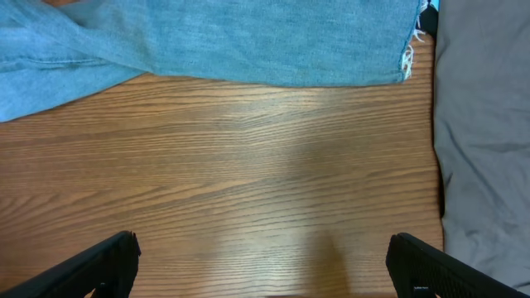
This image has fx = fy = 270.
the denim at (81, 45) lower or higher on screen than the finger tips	higher
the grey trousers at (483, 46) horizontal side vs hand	right
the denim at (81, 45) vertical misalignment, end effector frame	48mm up
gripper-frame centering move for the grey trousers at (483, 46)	240mm right, 51mm up
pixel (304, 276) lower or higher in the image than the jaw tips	lower
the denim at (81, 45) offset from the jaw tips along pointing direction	309mm
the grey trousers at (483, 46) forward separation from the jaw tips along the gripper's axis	241mm
